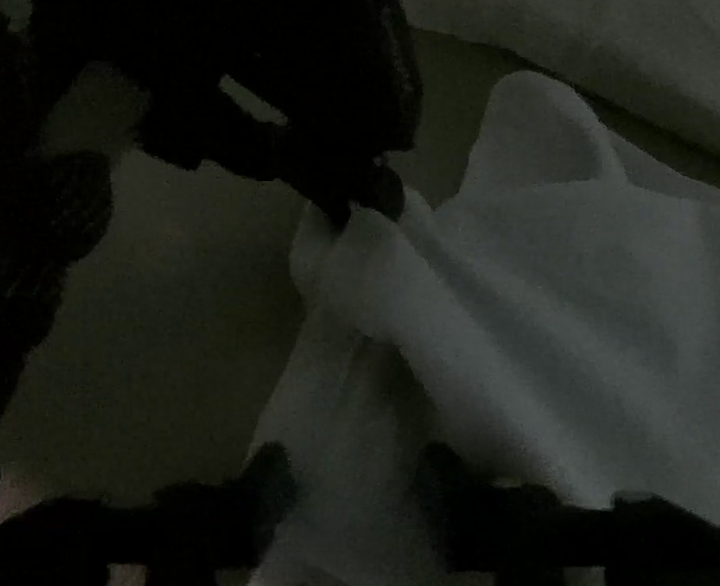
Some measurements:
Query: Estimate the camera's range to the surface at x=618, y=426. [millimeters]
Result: 145 mm.
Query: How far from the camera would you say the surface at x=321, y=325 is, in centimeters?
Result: Around 15.7 cm.
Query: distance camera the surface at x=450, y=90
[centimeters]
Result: Roughly 27.5 cm.
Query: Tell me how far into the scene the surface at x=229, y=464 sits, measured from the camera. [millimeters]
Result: The camera is 151 mm from the surface at x=229, y=464.
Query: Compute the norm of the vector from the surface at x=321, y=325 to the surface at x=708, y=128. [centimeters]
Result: My estimate is 23.6 cm.
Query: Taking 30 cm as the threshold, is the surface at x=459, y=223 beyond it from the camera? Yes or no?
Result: no
